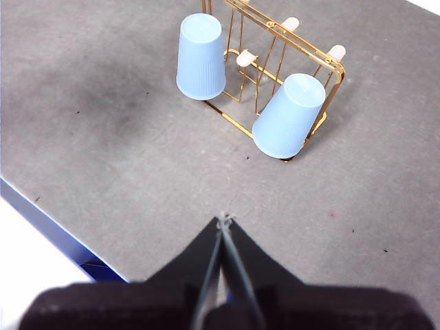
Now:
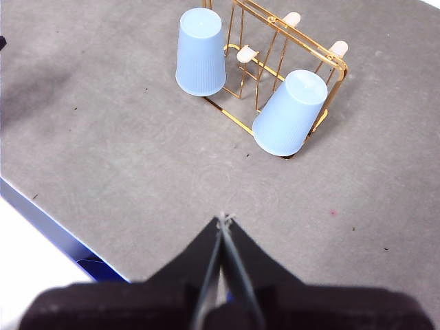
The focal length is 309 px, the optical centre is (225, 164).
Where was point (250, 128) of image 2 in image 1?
[250, 131]
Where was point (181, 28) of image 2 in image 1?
[182, 33]
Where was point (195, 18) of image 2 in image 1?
[195, 24]
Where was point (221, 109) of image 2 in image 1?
[221, 113]
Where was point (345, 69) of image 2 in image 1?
[343, 73]
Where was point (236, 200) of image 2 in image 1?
[236, 202]
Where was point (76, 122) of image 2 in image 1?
[78, 125]
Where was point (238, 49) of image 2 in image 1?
[237, 54]
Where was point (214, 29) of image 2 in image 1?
[214, 35]
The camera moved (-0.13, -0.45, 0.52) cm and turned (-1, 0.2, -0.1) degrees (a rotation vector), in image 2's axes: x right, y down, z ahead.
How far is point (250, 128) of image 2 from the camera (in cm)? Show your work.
Match in image 1: (250, 131)
Lens distortion: small
With the camera's turn undone = (250, 131) rotated by (1, -0.2, 0.1) degrees = (249, 126)
Parallax in y = 126 − 128 = -2 px, too small to triangulate
Depth ≈ 52.5 cm
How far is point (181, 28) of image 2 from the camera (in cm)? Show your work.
Match in image 1: (182, 33)
Lens distortion: small
With the camera's turn undone = (182, 33) rotated by (1, -0.2, 0.1) degrees = (181, 26)
Parallax in y = 26 − 28 = -2 px, too small to triangulate
Depth ≈ 40.2 cm
